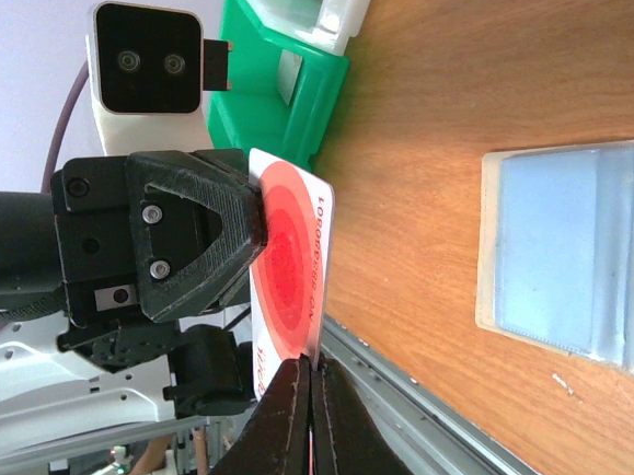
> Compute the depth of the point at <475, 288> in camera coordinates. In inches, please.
10.7 in
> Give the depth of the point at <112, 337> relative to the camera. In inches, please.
10.5 in
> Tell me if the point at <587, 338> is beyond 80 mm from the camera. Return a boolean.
true
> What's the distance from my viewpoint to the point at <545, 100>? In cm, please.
22.1 cm
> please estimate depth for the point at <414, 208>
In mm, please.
318 mm
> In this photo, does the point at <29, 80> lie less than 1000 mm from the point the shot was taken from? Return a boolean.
true
